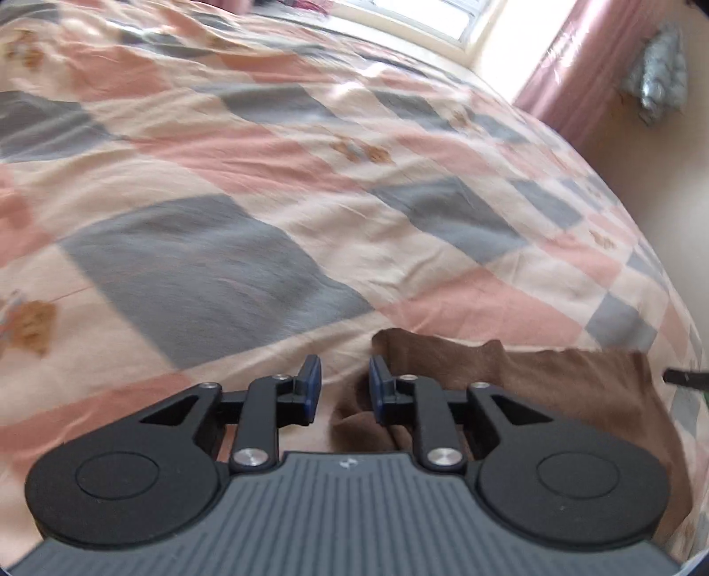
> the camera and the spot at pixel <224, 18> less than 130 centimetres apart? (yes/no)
Yes
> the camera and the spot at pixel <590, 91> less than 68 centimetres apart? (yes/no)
No
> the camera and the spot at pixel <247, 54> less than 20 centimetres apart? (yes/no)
No
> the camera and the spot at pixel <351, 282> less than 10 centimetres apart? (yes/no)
No
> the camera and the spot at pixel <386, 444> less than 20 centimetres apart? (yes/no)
Yes
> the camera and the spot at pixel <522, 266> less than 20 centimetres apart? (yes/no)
No
